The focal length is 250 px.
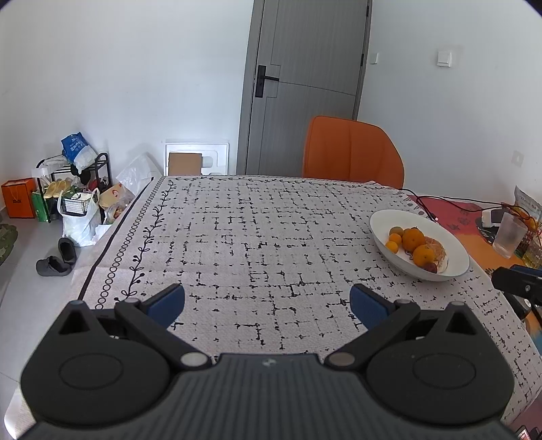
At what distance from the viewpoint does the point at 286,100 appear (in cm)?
164.8

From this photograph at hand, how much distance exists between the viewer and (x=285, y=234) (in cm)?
41.4

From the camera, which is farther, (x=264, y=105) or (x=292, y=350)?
(x=264, y=105)

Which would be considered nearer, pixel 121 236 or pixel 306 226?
pixel 121 236

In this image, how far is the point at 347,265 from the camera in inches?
14.32

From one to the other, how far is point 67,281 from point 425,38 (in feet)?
8.391

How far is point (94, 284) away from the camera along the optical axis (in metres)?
0.261

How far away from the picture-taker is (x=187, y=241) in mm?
364

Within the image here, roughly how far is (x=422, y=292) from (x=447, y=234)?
0.593ft

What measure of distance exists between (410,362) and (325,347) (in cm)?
20.8

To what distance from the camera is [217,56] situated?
4.636ft

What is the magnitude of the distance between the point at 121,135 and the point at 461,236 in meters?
2.035

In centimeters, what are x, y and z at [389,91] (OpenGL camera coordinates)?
(79.4, 89.0, -135.5)

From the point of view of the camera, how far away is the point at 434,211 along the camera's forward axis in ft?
2.046

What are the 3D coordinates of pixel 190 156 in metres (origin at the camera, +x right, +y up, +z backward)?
(-0.565, 0.503, -1.704)

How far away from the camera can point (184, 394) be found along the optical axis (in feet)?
0.147

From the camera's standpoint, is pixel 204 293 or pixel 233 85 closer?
pixel 204 293
